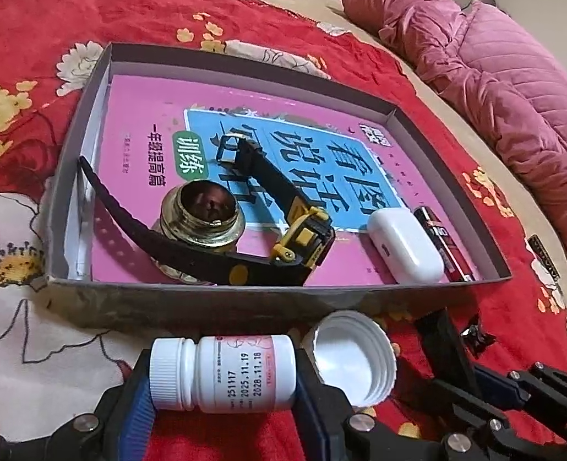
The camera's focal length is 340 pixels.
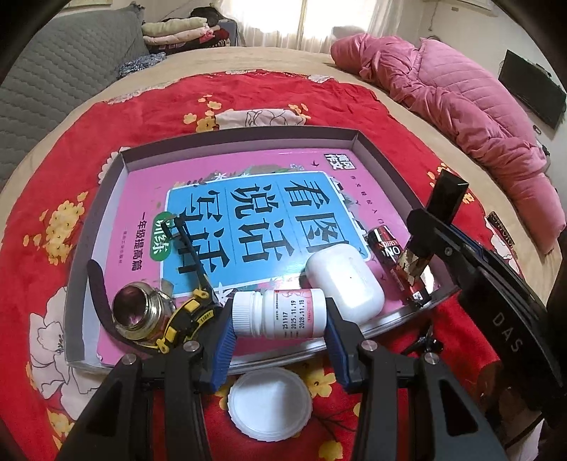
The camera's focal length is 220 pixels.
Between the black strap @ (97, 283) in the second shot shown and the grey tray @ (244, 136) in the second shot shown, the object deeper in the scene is the grey tray.
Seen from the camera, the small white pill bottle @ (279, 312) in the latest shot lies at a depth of 0.098 metres.
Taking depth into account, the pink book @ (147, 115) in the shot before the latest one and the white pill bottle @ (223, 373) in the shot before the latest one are 0.191 metres apart.
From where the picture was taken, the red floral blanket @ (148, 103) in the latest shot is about 0.326 metres away.
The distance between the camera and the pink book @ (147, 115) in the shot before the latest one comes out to 0.215 metres.
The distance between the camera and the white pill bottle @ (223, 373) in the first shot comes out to 0.091 metres.
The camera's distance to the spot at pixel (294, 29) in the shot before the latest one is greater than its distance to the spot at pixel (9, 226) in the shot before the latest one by 0.404 metres.
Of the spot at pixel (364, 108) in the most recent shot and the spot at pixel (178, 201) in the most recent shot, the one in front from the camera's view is the spot at pixel (178, 201) in the most recent shot.
